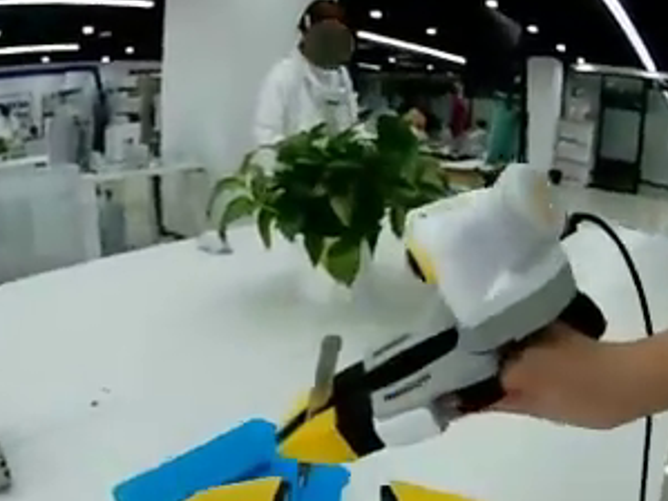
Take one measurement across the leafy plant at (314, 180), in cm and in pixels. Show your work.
Physical size ≈ 23.0 cm
Endpoints: (279, 143), (376, 245)
Apparent size = √((376 - 279)² + (245 - 143)²) = 141 px
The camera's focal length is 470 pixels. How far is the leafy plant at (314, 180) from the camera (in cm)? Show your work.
Depth = focal length × physical size / apparent size = 470 × 23.0 / 141 = 76.7 cm
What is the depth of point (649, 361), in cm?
20.7
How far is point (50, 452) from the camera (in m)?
0.41
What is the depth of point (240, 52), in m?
2.71
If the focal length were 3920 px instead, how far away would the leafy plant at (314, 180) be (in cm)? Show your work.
Depth = focal length × physical size / apparent size = 3920 × 23.0 / 141 = 639.4 cm
